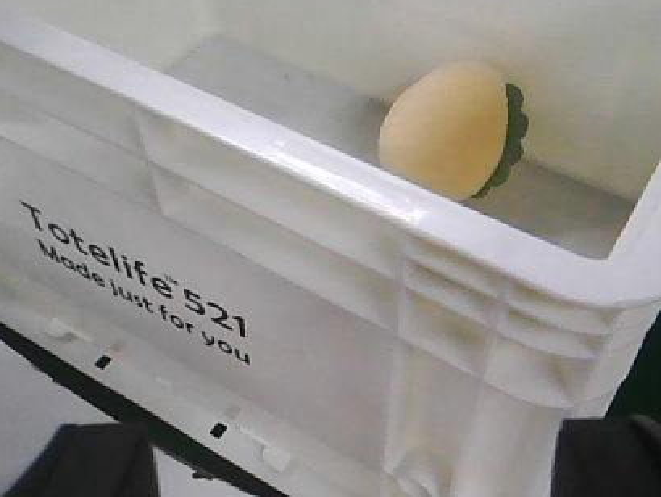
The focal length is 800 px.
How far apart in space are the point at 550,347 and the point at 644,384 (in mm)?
218

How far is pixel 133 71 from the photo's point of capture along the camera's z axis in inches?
9.12

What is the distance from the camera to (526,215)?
46.6cm

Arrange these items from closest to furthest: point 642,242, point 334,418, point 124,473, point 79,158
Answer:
point 124,473 → point 642,242 → point 79,158 → point 334,418

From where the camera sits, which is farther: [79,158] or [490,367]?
[79,158]

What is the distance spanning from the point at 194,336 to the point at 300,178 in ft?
0.52

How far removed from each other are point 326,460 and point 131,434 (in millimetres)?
270

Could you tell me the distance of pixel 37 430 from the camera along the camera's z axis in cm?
35.5

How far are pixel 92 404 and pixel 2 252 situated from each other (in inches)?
3.40

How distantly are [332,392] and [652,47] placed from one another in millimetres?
242

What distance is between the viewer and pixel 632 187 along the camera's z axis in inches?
17.88

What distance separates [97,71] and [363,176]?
8.8 cm

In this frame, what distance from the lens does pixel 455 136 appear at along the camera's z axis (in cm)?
42.8

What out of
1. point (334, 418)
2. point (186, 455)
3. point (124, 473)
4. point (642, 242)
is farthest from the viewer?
point (186, 455)

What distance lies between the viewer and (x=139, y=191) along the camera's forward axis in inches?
10.53

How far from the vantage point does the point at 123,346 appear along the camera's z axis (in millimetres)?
402

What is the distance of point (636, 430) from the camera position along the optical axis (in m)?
0.10

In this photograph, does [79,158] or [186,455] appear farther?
[186,455]

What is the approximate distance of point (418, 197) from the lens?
0.20 meters

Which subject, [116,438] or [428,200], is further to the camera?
[428,200]

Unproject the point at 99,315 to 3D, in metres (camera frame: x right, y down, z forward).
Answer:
(-0.111, 0.033, 0.389)

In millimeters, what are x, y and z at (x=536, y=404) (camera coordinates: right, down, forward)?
(58, 44, 221)

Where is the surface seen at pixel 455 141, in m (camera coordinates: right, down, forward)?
(0.067, -0.058, 0.428)
